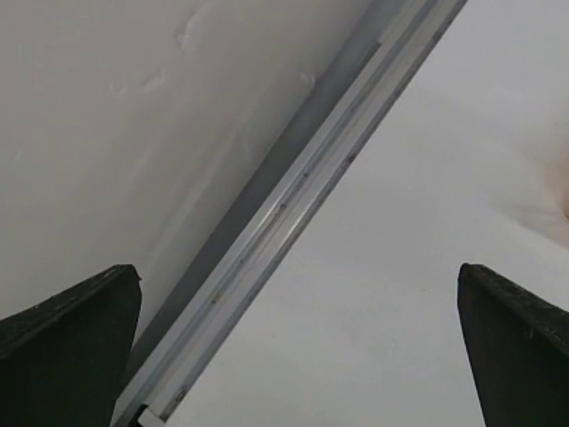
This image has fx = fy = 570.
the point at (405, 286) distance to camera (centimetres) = 34.1
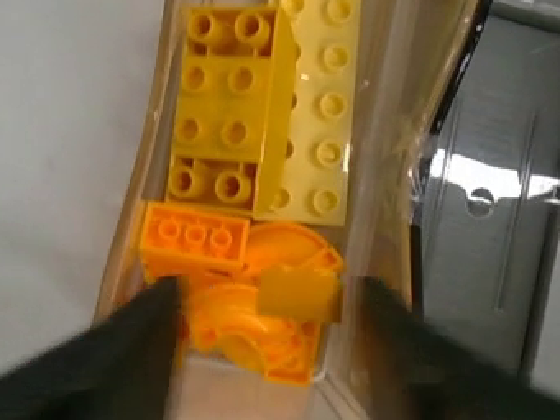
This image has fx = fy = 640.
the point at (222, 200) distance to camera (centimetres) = 19.7
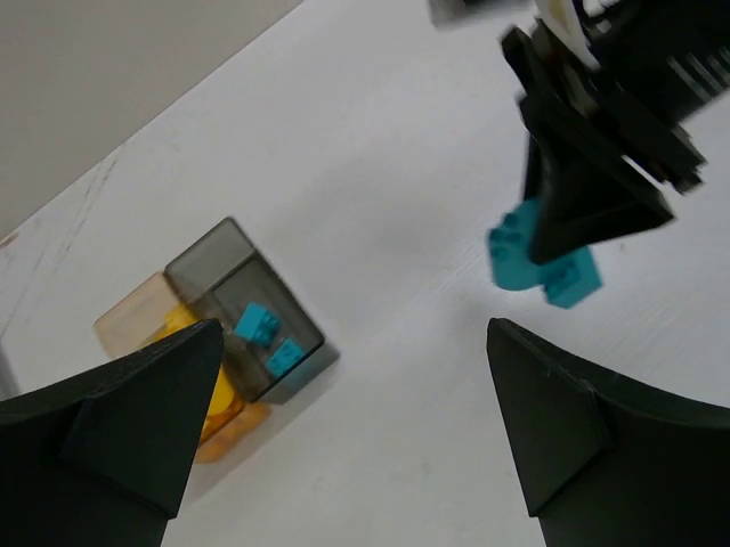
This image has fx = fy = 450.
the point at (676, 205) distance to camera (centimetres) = 40.2
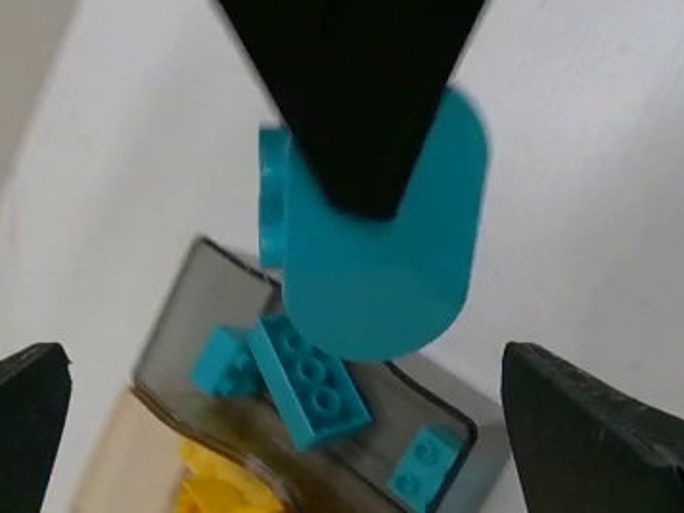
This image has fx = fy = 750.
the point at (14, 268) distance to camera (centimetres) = 52.8
